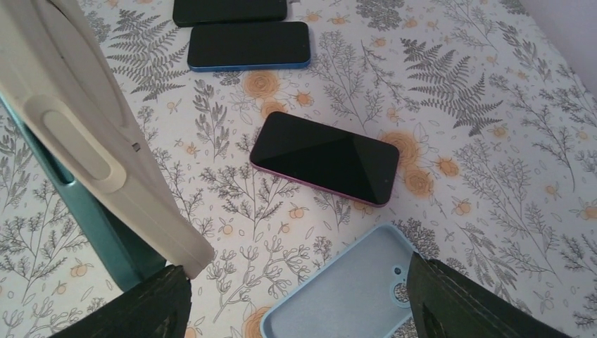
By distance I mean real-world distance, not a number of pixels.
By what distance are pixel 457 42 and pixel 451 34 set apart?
0.046ft

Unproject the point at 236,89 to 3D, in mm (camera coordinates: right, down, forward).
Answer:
(-74, -96, 351)

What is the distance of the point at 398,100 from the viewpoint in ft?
1.16

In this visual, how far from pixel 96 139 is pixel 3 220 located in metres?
0.32

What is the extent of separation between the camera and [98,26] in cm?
38.3

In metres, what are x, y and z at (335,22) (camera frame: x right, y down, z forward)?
(0.047, -0.196, 0.397)

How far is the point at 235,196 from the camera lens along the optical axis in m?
0.30

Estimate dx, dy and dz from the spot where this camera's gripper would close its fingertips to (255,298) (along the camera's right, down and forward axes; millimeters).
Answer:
(-41, 78, 170)

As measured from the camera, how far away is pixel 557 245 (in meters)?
0.29

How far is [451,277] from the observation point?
0.08 m

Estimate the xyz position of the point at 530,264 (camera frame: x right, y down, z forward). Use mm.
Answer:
(219, 88, 283)

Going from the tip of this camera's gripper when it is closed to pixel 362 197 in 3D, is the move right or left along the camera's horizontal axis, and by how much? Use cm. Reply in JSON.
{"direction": "right", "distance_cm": 5.9}

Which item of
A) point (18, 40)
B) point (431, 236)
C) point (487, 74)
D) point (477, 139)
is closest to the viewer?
point (18, 40)

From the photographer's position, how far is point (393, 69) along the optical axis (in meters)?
0.37

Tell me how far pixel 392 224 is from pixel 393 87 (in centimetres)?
17.0

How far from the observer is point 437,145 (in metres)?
0.33

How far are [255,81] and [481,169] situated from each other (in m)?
0.27

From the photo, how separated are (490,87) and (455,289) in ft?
1.22

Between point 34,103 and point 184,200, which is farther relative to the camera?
point 184,200

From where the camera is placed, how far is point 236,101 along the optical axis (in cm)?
34.5

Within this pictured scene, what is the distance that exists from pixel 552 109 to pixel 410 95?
0.17 m

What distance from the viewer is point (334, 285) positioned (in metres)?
0.27

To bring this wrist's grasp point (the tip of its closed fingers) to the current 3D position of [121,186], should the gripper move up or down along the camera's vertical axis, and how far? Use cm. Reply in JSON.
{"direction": "up", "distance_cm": 3.0}

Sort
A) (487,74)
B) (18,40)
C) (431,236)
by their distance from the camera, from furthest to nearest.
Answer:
1. (487,74)
2. (431,236)
3. (18,40)

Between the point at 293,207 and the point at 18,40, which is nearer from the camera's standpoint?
the point at 18,40

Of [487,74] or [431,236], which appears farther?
[487,74]

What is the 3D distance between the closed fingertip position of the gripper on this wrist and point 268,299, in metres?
0.19
